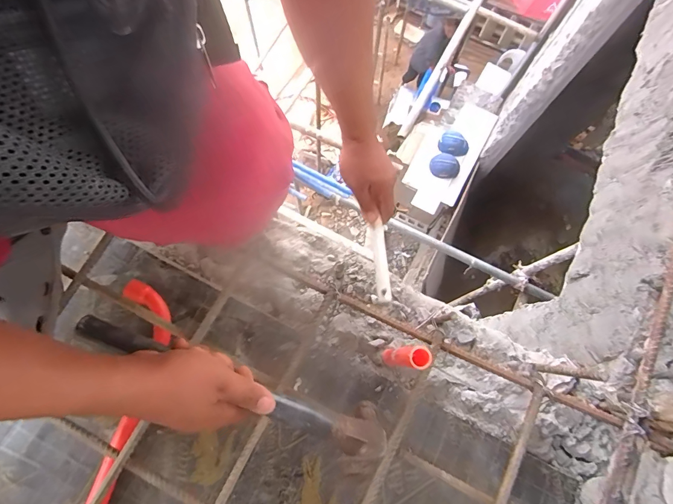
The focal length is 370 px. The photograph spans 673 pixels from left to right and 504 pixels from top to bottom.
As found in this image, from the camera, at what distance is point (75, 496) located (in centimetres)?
50.0

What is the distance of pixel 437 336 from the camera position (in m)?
0.518

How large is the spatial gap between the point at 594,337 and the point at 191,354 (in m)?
0.739

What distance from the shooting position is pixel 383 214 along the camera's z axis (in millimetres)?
579

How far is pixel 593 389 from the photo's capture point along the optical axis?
627 millimetres

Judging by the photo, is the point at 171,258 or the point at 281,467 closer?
the point at 281,467

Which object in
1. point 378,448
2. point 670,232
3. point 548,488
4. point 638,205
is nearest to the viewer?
point 378,448

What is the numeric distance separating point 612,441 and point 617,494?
0.152 meters

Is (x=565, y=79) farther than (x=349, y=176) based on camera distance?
Yes

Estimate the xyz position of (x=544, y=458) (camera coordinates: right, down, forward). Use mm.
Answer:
(321, 318, 572)

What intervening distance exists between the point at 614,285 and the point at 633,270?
44 mm

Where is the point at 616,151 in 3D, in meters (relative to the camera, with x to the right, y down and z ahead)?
(0.780, -0.280, 1.035)

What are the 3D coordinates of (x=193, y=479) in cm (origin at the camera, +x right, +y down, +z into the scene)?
(-19.6, 31.3, 51.1)

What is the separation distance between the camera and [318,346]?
59.8cm

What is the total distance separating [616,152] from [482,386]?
33.72 inches

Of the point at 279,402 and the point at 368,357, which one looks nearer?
the point at 279,402

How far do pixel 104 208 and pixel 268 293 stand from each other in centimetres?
44.7

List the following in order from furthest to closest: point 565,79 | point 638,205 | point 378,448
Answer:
point 565,79, point 638,205, point 378,448

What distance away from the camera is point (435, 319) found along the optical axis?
0.533 meters

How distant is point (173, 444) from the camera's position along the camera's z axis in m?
0.524

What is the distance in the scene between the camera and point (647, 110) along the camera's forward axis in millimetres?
974

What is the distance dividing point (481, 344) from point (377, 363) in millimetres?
177

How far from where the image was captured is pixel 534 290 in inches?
77.43
